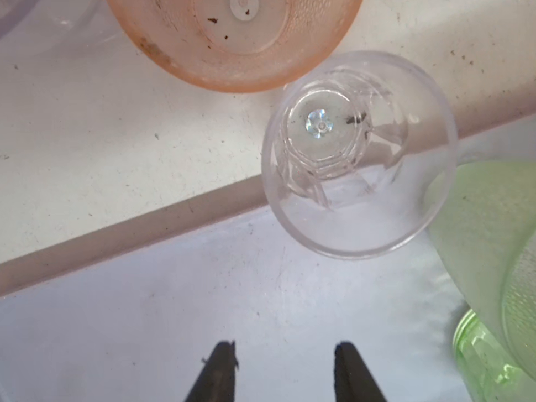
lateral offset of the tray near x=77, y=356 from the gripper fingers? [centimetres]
10.6 cm left
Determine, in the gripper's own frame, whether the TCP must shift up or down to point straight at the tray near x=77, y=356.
down
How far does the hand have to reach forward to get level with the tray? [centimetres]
6.9 cm
